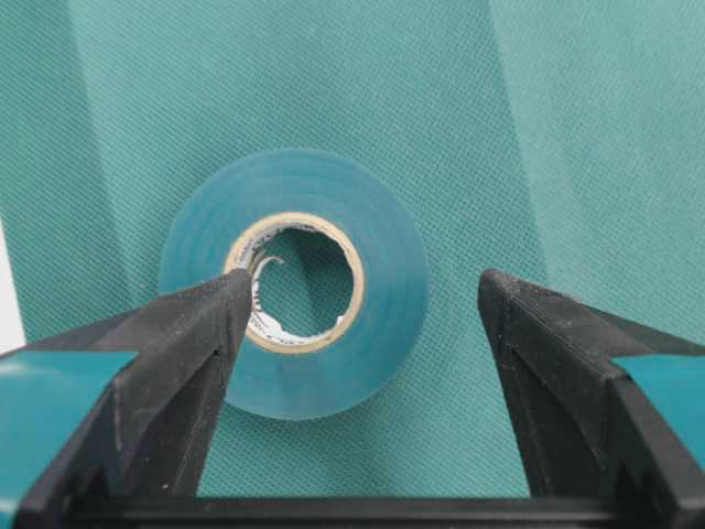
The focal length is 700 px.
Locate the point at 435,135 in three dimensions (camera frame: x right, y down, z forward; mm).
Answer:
(26, -35, 197)

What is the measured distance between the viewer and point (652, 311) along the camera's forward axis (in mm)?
192

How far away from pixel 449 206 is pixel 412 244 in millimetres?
23

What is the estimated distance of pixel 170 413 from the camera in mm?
132

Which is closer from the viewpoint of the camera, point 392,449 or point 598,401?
point 598,401

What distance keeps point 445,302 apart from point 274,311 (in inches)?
1.89

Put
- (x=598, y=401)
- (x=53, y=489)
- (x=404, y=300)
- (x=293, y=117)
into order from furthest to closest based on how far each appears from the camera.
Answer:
(x=293, y=117)
(x=404, y=300)
(x=598, y=401)
(x=53, y=489)

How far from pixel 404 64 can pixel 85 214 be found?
101 mm

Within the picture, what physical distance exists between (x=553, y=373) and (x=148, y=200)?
13.0 cm

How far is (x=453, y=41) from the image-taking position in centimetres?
19.8

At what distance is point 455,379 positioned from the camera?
7.68 inches

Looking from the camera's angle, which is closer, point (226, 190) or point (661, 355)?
point (661, 355)

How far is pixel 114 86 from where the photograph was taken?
0.204m

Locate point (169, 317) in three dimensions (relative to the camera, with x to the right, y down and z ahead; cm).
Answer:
(-3.0, 1.0, 12.3)

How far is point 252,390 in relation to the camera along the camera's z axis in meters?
0.182

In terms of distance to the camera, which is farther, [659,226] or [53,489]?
[659,226]

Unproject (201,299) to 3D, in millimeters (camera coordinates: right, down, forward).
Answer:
(-27, 8, 135)

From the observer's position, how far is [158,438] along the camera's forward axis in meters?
0.129

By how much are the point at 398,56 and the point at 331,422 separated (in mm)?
105

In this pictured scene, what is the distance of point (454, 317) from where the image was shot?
0.642 feet

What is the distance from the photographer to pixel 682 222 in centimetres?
19.2

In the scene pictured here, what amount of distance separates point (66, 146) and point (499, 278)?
13.1cm

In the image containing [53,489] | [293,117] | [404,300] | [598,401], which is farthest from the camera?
[293,117]
